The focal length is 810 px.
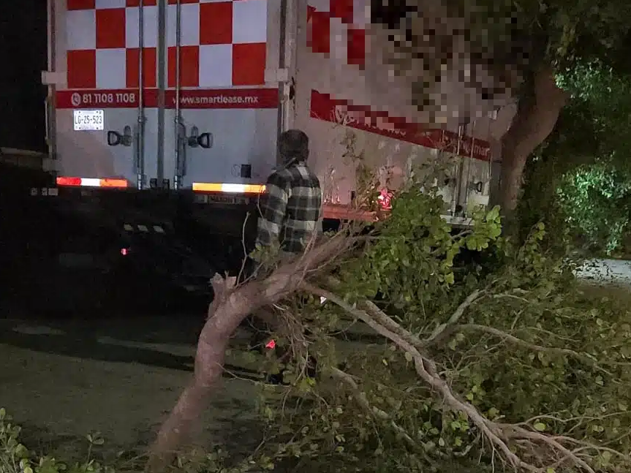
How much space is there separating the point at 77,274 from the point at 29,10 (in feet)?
8.96

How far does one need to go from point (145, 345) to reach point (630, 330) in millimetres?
4187

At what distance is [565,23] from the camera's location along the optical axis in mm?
6253

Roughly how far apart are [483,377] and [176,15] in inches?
135

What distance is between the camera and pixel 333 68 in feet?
18.5

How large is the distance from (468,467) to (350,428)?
0.59 metres

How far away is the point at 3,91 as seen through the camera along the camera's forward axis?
7.95 m

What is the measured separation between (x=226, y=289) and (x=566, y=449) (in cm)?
145

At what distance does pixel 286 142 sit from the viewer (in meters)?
4.95

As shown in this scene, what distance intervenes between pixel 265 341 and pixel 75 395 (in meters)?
1.84

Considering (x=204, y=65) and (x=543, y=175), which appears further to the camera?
(x=543, y=175)

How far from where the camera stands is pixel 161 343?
6802mm

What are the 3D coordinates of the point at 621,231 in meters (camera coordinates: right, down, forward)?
(6.13, -0.10, 16.76)

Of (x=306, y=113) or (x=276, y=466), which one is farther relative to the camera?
(x=306, y=113)

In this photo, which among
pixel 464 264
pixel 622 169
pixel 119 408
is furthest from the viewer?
pixel 622 169

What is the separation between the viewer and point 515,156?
30.8 ft

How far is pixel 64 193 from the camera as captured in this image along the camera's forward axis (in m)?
6.22

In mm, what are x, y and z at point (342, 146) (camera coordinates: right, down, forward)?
(188, -634, 5776)

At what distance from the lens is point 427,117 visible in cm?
691

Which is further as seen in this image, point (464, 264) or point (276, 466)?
point (464, 264)

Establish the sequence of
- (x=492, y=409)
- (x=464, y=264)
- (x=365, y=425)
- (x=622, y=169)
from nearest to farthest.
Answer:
(x=492, y=409) → (x=365, y=425) → (x=464, y=264) → (x=622, y=169)

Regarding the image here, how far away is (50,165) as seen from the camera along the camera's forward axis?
20.5ft

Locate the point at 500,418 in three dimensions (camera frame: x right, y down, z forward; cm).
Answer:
(79, 78, 352)
